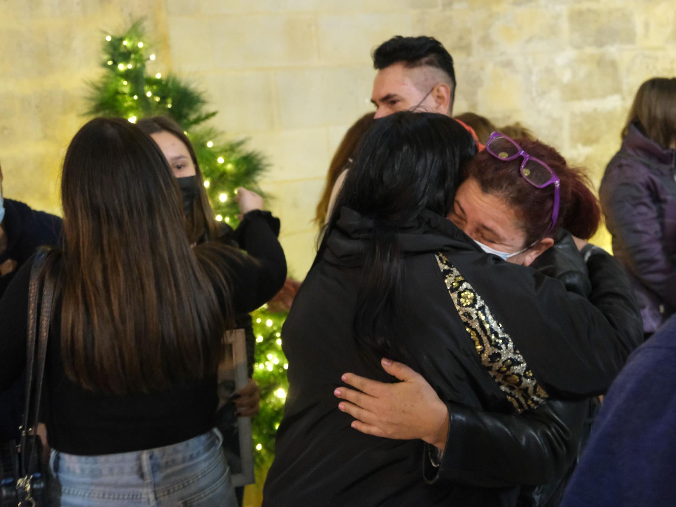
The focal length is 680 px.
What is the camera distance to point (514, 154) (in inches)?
60.2

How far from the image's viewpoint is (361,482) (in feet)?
4.38

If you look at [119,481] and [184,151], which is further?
[184,151]

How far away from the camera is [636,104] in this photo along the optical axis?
3306 mm

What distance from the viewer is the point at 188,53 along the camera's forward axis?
3802 millimetres

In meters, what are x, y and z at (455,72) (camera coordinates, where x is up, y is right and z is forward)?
(1.21, 0.79, 4.53)

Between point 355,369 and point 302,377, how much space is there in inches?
5.4

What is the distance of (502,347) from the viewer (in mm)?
1259

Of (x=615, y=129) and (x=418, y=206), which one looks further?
(x=615, y=129)

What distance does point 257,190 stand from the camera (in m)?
3.12

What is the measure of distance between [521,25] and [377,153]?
3589 millimetres

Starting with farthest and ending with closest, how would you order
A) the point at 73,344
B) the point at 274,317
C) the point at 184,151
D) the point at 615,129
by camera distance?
the point at 615,129 → the point at 274,317 → the point at 184,151 → the point at 73,344

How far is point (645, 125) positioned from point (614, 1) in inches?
75.0

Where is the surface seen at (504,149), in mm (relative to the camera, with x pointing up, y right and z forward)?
(234, 375, 1525)

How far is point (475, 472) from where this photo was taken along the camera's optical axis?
130 centimetres

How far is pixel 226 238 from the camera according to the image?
7.62ft

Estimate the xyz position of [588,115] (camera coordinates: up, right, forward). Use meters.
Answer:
(0.98, 1.77, 4.81)

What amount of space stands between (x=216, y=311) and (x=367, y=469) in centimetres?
59

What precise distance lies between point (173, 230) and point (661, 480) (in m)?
1.28

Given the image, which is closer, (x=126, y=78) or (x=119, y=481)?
(x=119, y=481)

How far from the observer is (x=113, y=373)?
5.13ft

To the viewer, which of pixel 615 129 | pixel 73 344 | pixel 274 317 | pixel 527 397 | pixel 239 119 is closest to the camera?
pixel 527 397

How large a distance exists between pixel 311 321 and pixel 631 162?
2.35 meters
